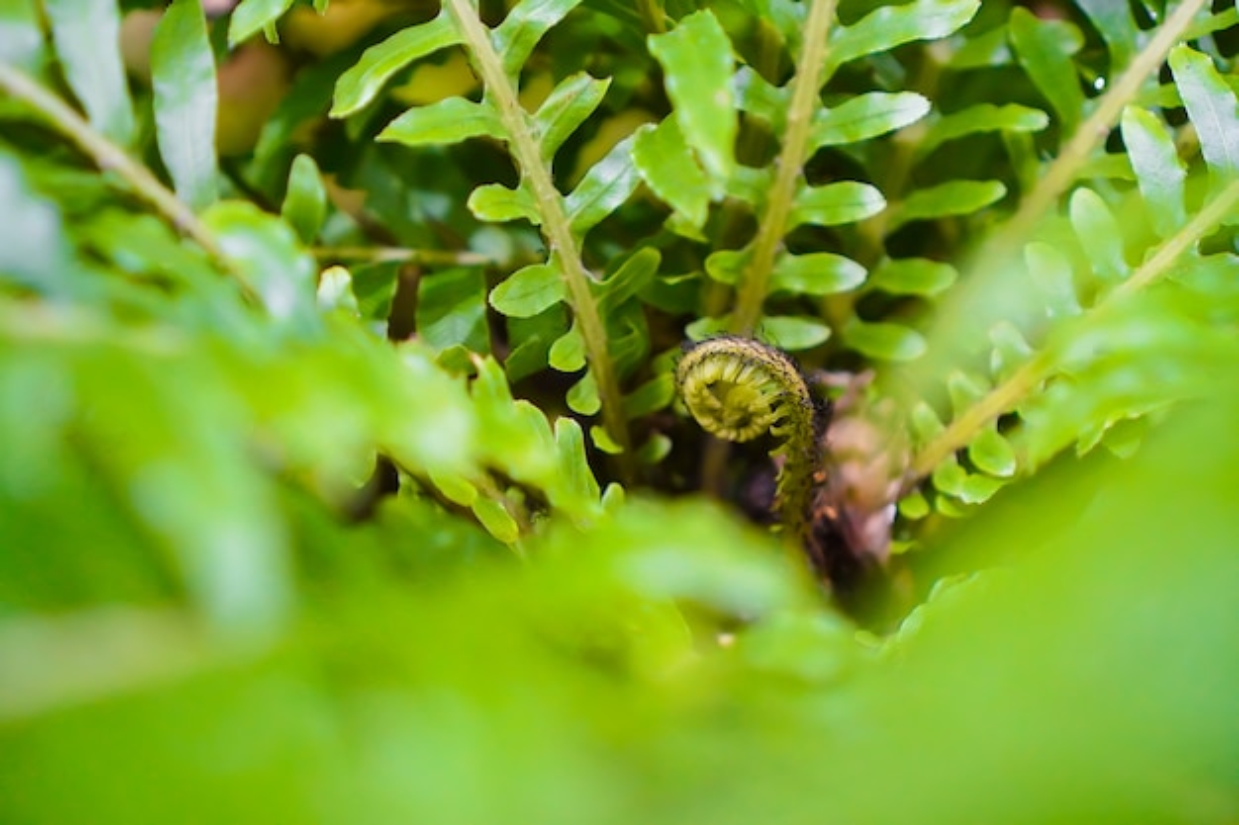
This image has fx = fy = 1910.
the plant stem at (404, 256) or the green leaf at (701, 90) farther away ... The plant stem
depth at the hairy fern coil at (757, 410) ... 46.3 centimeters
